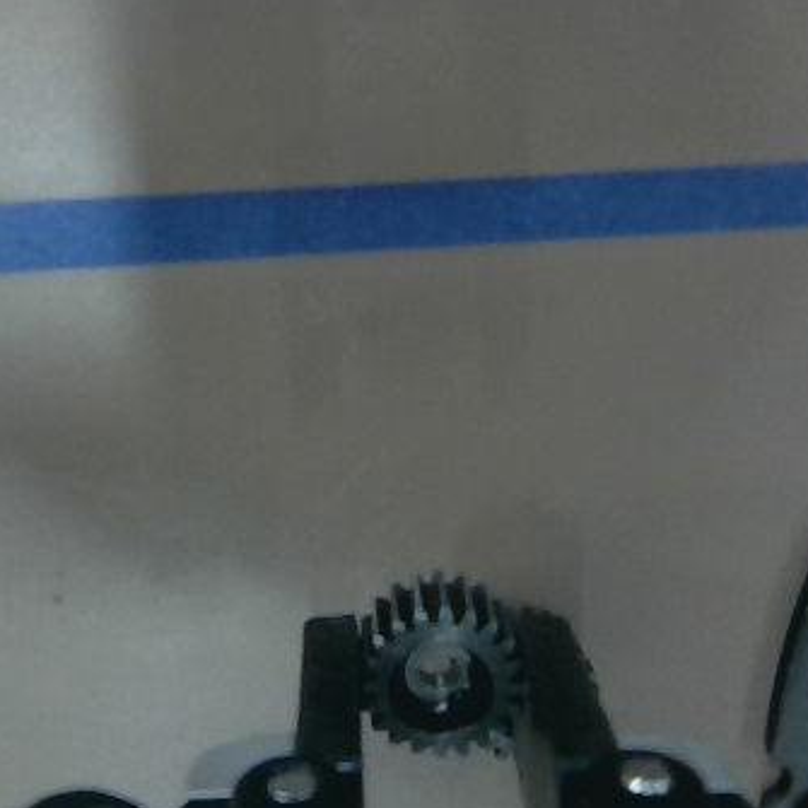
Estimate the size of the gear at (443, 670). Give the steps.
Physical span ~ 2.2 cm
Opposite edges: (443, 582), (443, 751)
Apparent span = 751 - 582 = 169 px
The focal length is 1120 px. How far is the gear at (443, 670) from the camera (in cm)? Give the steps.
Depth = focal length * physical span / apparent span = 1120 * 2.2 / 169 = 14.6 cm
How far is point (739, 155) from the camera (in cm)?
16.7
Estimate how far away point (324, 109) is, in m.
0.158
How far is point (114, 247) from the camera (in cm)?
15.9
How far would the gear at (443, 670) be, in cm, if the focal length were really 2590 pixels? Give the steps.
Depth = focal length * physical span / apparent span = 2590 * 2.2 / 169 = 33.7 cm
